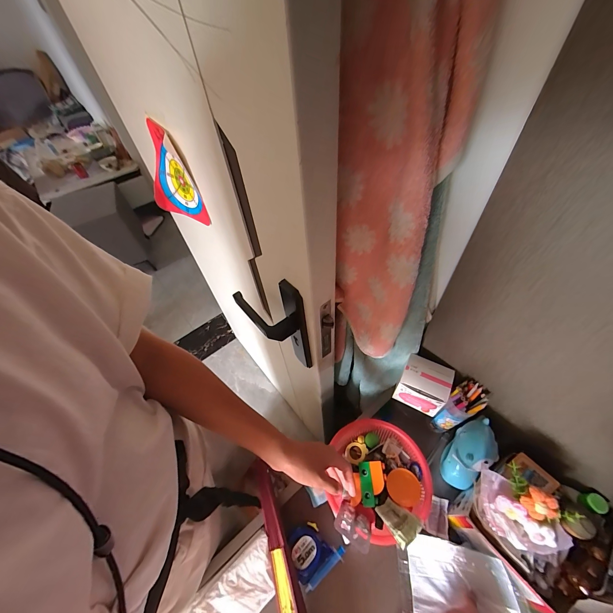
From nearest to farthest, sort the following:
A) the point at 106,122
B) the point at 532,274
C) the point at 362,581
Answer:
the point at 532,274 < the point at 362,581 < the point at 106,122

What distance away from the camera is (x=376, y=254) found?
1.193ft

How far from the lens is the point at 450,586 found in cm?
40.0

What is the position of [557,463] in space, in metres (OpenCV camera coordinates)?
(0.383, 0.239, 0.412)

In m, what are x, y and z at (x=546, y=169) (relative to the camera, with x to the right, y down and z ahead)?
(0.213, -0.121, 0.239)

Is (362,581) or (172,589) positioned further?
(362,581)

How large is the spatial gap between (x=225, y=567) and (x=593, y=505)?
540mm

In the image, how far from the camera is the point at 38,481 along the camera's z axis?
0.564 feet

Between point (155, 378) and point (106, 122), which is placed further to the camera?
point (106, 122)

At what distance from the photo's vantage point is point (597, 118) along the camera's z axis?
8.01 inches

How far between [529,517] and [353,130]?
0.511m

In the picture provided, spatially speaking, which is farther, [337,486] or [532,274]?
[337,486]

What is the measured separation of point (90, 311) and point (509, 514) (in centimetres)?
54.3

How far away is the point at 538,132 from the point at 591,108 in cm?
3.3

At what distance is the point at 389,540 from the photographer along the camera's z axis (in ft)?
1.344

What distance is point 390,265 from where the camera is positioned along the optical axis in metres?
0.339

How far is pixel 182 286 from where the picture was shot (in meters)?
1.851

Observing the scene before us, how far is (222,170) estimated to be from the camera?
0.368m

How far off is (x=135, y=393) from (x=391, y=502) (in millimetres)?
424

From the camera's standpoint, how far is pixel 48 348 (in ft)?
0.649

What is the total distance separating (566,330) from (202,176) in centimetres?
54.5

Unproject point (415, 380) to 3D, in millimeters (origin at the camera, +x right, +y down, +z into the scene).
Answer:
(187, 128, 466)

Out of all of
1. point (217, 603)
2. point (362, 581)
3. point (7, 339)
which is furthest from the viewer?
point (362, 581)
